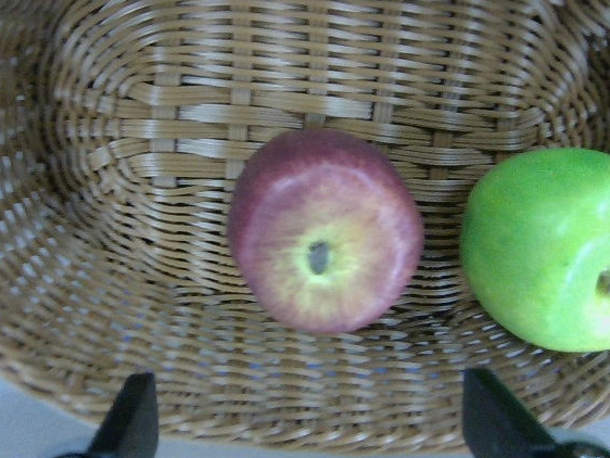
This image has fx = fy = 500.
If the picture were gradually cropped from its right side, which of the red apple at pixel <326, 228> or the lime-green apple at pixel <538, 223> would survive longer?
the red apple
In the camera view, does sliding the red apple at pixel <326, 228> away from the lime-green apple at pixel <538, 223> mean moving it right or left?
left
